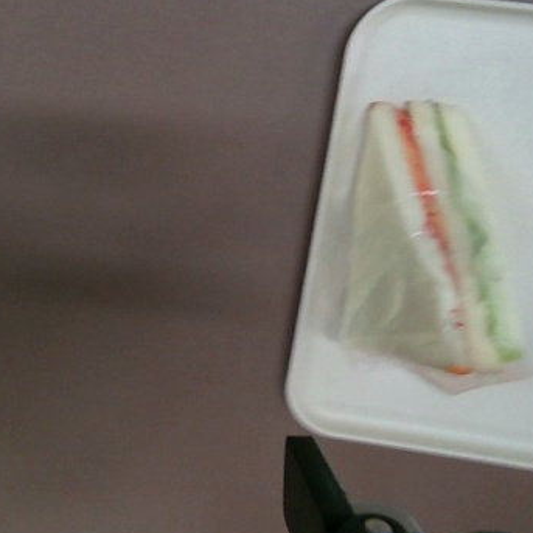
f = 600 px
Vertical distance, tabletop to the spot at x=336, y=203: 0.000 m.
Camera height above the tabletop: 0.354 m.
